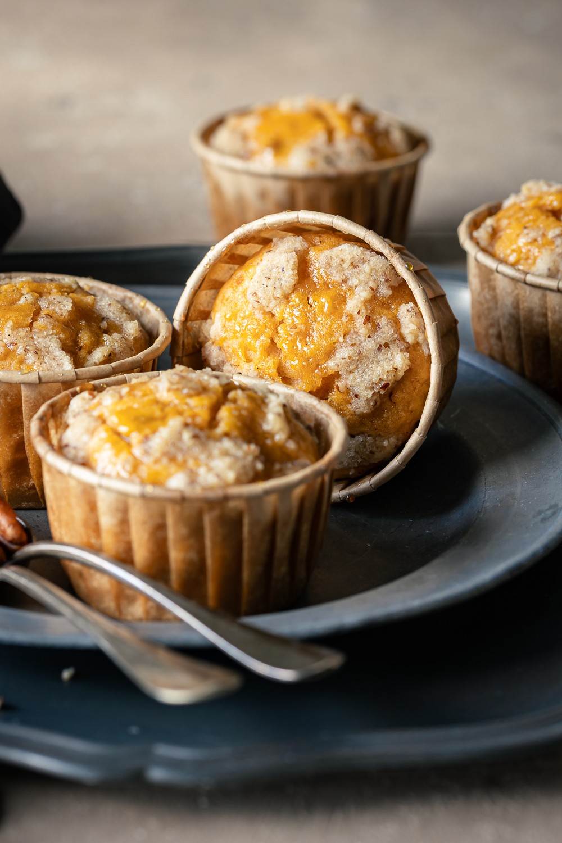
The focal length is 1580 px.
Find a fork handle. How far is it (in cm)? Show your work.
Location: (207, 621)
Endpoints: (25, 545), (329, 672)
Size in pixels = sqrt((329 - 25)^2 + (672 - 545)^2) = 329 px
Physical size ≈ 7.0 cm
Distance from the camera = focal length * physical size / size in pixels = 1580 * 7.0 / 329 = 33.6 cm
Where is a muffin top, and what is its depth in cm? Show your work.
Location: (187, 431)
Endpoints: (66, 426), (316, 442)
Size in pixels = sqrt((316 - 66)^2 + (442 - 426)^2) = 251 px
Physical size ≈ 5.8 cm
Distance from the camera = focal length * physical size / size in pixels = 1580 * 5.8 / 251 = 36.5 cm
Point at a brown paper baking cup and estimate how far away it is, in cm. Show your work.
Location: (195, 524)
Endpoints: (49, 521), (324, 524)
Size in pixels = sqrt((324 - 49)^2 + (524 - 521)^2) = 275 px
Physical size ≈ 6.3 cm
Distance from the camera = focal length * physical size / size in pixels = 1580 * 6.3 / 275 = 36.2 cm
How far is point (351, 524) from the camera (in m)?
0.425
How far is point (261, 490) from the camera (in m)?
0.347
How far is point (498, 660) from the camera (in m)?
0.362
